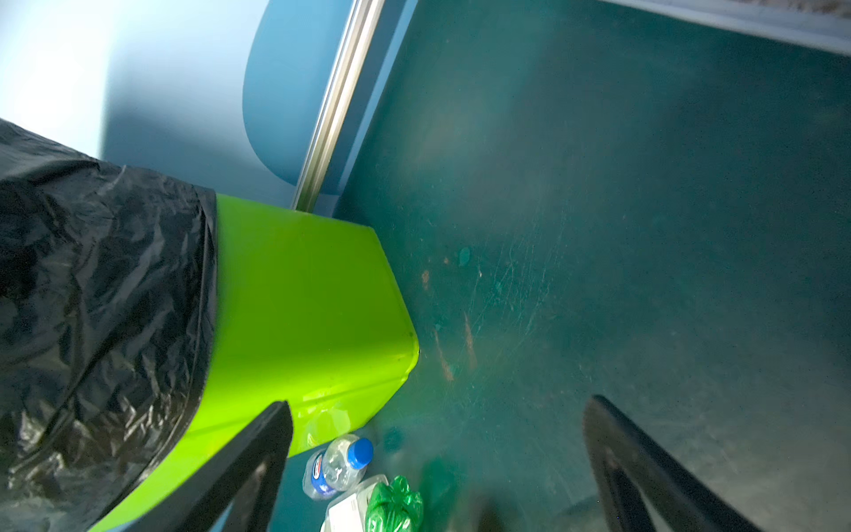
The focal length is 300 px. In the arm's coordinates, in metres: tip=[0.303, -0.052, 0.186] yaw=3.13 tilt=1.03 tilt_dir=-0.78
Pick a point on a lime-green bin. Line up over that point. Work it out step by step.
Lime-green bin: at (314, 344)
Going straight down, the gripper lands at: (618, 352)
Error right in the image ≈ -0.220 m
Error up in the image ≈ -0.005 m, ignoring height (the point only appears above the landing spot because of the viewpoint)
Image right, in the arm's axes = (cos(yaw), sin(yaw)) = (cos(3.13), sin(3.13)) = (-1.000, 0.012)
Image up, in the arm's axes = (-sin(yaw), cos(yaw)) = (-0.012, -1.000)
Move = error right * image right + error up * image up = -0.220 * (-1.000, 0.012) + (-0.005) * (-0.012, -1.000) = (0.220, 0.002) m
Target = tip + move = (0.303, -0.052) + (0.220, 0.002) = (0.523, -0.050) m
Distance to move = sqrt(0.220^2 + 0.002^2) = 0.220 m
Already lined up (within 0.02 m)? 0.220 >= 0.02, so no
